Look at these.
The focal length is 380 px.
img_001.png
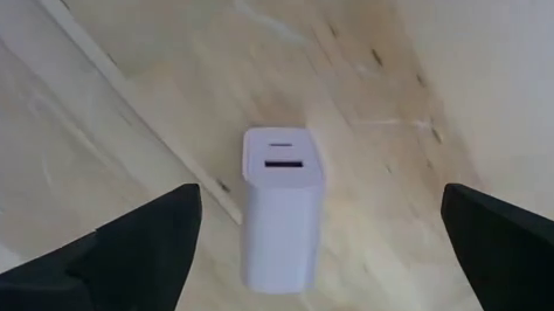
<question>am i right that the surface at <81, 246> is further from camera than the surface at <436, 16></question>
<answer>no</answer>
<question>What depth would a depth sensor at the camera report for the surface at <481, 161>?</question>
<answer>6.6 in</answer>
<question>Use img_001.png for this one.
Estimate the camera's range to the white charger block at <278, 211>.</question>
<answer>4.8 in</answer>
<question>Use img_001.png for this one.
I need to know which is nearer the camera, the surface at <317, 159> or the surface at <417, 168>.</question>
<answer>the surface at <317, 159></answer>
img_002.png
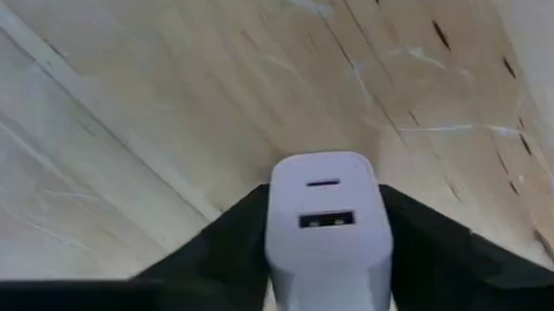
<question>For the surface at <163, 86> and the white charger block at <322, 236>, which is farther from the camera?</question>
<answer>the surface at <163, 86></answer>
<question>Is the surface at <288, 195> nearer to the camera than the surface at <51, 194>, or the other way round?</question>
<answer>the surface at <288, 195></answer>
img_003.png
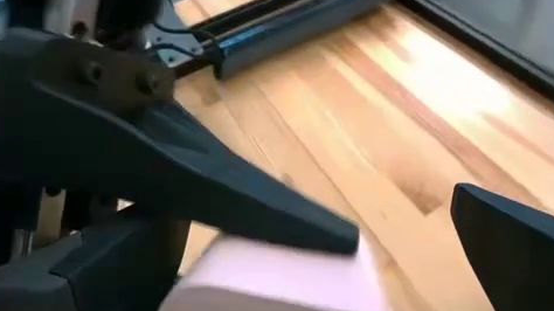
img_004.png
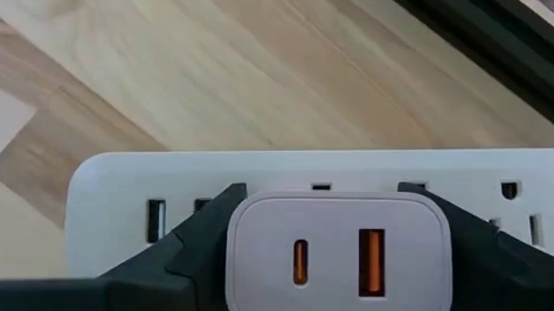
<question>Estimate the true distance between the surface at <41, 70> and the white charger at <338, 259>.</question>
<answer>4.4 in</answer>
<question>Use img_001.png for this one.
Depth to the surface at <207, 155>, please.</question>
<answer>6.3 in</answer>
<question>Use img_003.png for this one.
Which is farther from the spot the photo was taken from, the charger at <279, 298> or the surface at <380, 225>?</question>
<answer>the surface at <380, 225></answer>
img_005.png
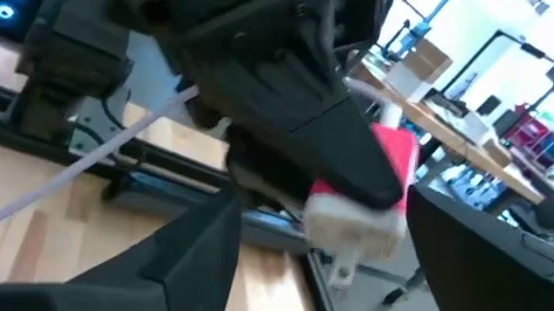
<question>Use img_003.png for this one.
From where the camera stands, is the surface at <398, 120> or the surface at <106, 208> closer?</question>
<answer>the surface at <106, 208></answer>
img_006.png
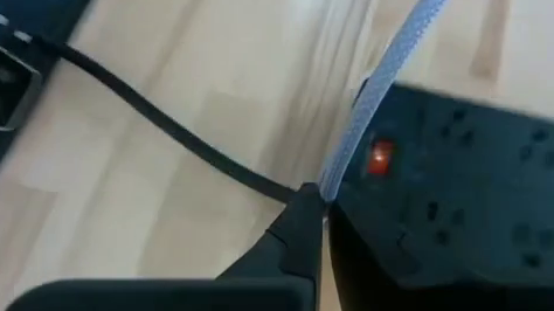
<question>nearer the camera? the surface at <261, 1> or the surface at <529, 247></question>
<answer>the surface at <529, 247></answer>
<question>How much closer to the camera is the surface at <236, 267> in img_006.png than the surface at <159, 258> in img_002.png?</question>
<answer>3.1 in</answer>
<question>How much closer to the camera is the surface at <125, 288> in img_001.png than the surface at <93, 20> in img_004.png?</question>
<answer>2.2 in</answer>
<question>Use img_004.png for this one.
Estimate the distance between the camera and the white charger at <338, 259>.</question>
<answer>2.8 in</answer>
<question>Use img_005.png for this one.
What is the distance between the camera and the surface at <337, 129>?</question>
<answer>4.7 in</answer>
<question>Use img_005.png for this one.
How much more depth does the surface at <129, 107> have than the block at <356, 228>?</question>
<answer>18.7 in</answer>
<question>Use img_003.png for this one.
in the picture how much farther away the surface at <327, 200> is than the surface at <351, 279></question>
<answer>11.2 in</answer>
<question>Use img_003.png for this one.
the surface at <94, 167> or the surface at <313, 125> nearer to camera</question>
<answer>the surface at <94, 167></answer>
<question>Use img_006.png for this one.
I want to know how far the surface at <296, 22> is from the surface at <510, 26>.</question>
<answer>6.1 in</answer>
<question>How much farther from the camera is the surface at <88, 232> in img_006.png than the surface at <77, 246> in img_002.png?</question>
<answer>4.2 in</answer>
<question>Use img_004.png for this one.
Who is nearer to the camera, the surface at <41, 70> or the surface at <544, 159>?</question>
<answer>the surface at <544, 159></answer>
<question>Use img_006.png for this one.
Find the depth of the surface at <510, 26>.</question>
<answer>10.2 in</answer>
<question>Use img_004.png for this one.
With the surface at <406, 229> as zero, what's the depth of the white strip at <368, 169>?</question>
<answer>1.0 in</answer>
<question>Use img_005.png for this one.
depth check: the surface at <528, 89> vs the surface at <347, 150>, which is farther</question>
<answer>the surface at <528, 89></answer>
